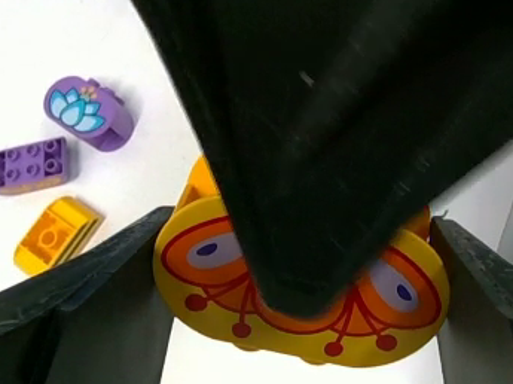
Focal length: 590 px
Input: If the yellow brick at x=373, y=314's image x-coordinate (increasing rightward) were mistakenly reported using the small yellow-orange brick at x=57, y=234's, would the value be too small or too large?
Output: Too small
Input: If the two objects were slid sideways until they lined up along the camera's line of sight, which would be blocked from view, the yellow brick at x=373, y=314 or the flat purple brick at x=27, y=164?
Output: The flat purple brick
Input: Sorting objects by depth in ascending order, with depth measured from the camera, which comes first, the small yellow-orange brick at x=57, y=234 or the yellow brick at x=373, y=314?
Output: The yellow brick
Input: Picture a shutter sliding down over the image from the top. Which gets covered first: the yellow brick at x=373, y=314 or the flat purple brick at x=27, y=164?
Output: The flat purple brick
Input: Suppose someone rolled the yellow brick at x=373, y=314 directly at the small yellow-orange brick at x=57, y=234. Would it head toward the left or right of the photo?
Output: Left
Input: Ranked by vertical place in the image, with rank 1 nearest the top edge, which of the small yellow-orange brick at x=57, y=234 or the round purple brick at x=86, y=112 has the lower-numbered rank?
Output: The round purple brick
